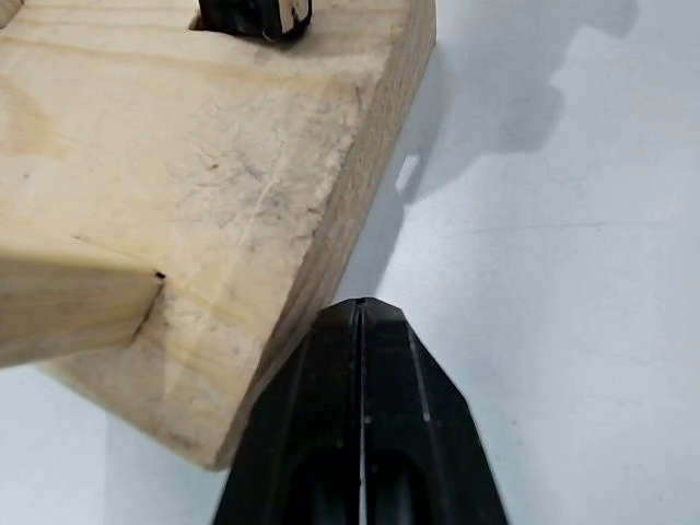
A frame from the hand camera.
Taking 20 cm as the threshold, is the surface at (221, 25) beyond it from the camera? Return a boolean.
False
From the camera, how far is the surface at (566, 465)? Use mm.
About 86 mm.
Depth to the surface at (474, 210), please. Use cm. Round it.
About 11 cm.
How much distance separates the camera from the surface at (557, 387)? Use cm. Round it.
About 9 cm.
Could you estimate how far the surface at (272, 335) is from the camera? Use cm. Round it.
About 8 cm.
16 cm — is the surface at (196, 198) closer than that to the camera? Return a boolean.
True
